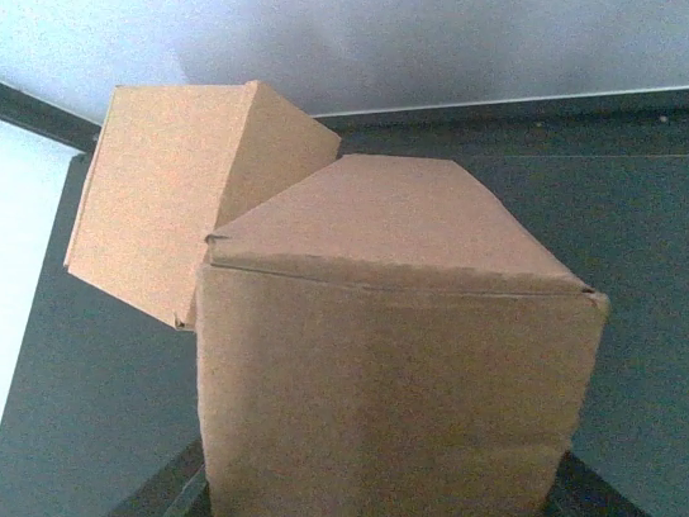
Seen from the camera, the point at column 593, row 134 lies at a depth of 24 cm.
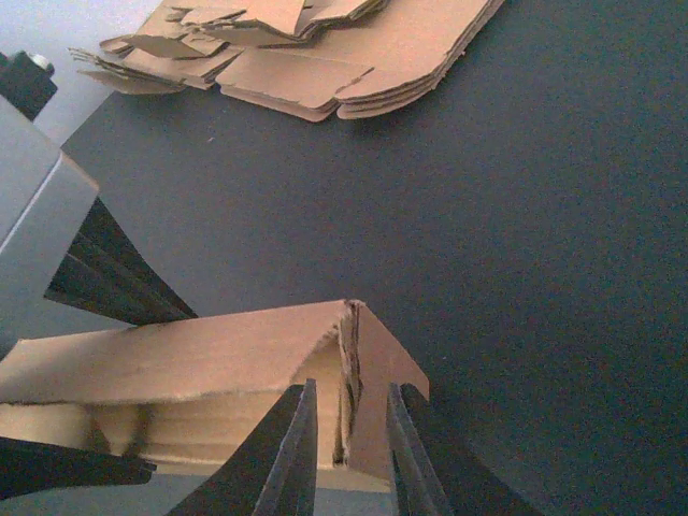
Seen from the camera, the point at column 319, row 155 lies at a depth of 32 cm.
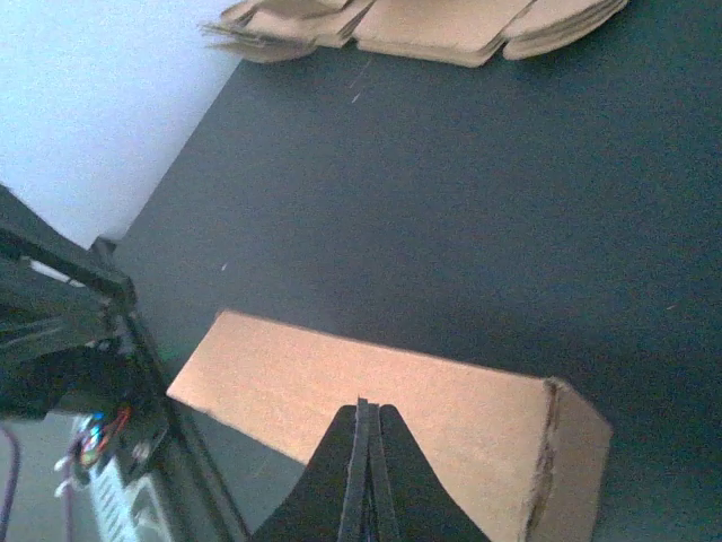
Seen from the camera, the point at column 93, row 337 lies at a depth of 16 cm.
